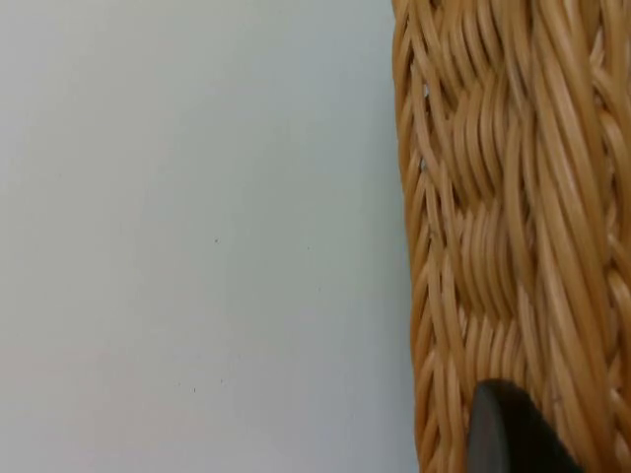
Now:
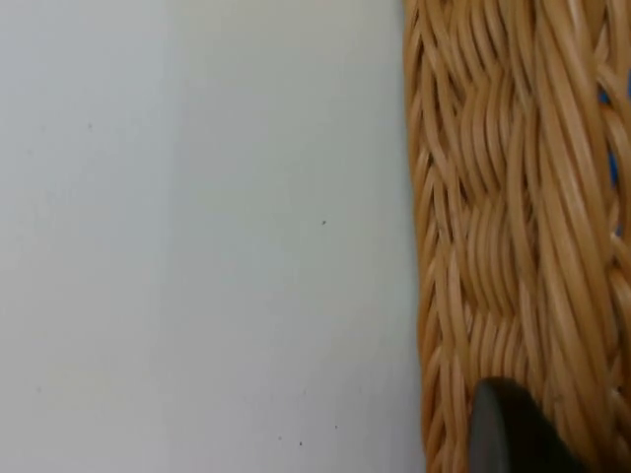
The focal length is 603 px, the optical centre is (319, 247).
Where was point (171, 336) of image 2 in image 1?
[105, 305]
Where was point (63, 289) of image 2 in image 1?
[33, 270]
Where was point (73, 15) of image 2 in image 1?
[47, 96]
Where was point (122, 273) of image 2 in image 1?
[73, 262]
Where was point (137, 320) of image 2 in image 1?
[82, 293]
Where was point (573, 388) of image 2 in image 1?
moved
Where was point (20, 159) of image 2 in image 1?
[8, 186]
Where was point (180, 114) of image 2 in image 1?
[117, 160]
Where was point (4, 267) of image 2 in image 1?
out of view
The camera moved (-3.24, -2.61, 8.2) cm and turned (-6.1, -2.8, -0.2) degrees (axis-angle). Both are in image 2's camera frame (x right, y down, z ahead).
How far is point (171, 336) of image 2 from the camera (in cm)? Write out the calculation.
Same point in image 1: (105, 305)
Lens distortion: small
Without the rotation = (105, 305) rotated by (6.1, 2.8, 0.2) degrees = (138, 240)
Shift in y = 240 - 336 = -96 px
Pixels from centre = 240 - 247 = -7 px
Depth = (focal length × move down - pixels from centre × move ahead) / shift = (603 × (-2.61) - (-7) × 8.2) / (-96) = (-1573.83 - (-57.4)) / (-96) = -1516.43 / (-96) = 15.8 cm
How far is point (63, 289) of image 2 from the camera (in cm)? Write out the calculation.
Same point in image 1: (33, 270)
Lens distortion: small
Without the rotation = (33, 270) rotated by (6.1, 2.8, 0.2) degrees = (68, 205)
Shift in y = 205 - 289 = -84 px
Pixels from centre = 205 - 247 = -42 px
Depth = (focal length × move down - pixels from centre × move ahead) / shift = (603 × (-2.61) - (-42) × 8.2) / (-84) = (-1573.83 - (-344.4)) / (-84) = -1229.43 / (-84) = 14.6 cm
